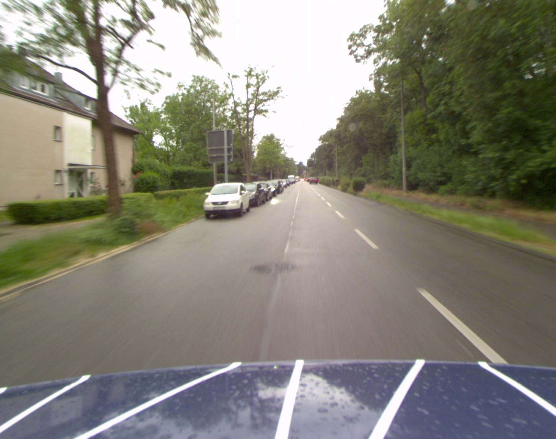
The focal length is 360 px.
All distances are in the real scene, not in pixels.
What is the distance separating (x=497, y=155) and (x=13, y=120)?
929 inches

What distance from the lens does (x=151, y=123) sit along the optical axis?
2202 inches

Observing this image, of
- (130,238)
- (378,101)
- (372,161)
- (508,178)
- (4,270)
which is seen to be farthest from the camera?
(372,161)

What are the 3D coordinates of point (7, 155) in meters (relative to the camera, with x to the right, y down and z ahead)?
(-13.38, -3.25, 18.42)

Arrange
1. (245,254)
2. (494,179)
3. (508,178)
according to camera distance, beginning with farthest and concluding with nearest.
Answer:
(494,179)
(508,178)
(245,254)

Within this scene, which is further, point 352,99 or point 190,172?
point 352,99

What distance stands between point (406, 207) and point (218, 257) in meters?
12.3

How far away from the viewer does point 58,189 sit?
22065 millimetres

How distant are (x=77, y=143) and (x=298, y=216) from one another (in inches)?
660

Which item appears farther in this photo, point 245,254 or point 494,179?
point 494,179

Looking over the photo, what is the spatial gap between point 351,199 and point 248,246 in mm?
15940

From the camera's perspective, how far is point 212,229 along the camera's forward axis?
42.1 feet

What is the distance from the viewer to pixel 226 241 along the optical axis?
1022 centimetres

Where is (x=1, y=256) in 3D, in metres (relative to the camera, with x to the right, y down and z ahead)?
(-5.83, 0.74, 8.10)

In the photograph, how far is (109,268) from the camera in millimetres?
7821

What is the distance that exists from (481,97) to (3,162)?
936 inches

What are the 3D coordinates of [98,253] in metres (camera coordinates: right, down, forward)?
(-4.21, 0.76, 8.92)

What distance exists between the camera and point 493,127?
1614 centimetres

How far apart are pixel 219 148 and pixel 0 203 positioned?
12260mm

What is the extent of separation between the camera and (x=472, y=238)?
946 centimetres

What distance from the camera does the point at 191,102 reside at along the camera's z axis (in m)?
43.3

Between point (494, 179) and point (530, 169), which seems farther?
point (494, 179)

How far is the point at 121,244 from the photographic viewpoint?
9.68 metres
